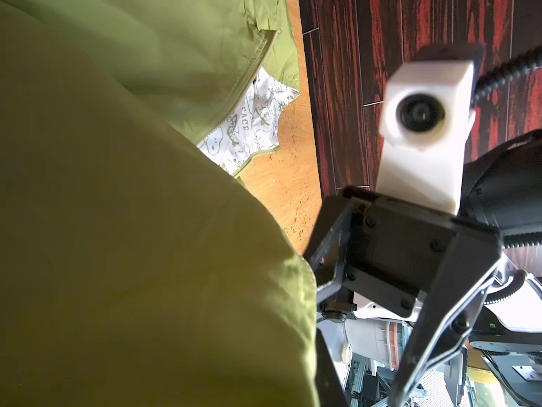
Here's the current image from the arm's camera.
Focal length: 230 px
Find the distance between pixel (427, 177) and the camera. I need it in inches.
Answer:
I'd estimate 4.7 in.
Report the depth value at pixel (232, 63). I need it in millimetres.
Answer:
The camera is 321 mm from pixel (232, 63).
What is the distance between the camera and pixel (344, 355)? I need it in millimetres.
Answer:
Approximately 896 mm.
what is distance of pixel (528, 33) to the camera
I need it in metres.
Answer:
Pixel (528, 33) sits about 0.468 m away.
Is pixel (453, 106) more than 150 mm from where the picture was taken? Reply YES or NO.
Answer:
NO
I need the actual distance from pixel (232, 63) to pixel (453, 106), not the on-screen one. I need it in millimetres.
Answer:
Approximately 293 mm.
